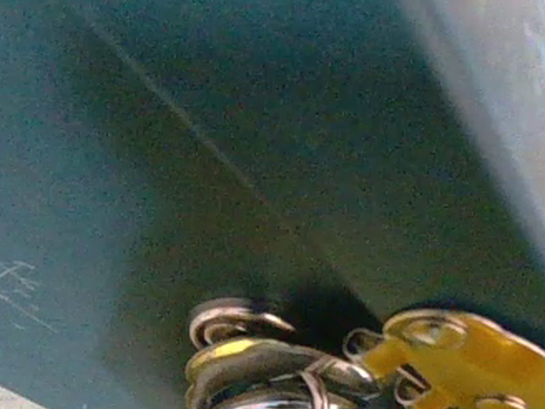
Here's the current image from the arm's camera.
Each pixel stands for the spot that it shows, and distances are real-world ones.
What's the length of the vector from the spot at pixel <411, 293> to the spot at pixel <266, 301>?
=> 2 cm
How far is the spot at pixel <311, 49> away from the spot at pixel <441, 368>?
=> 4 cm
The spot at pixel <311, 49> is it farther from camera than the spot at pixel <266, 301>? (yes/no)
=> no
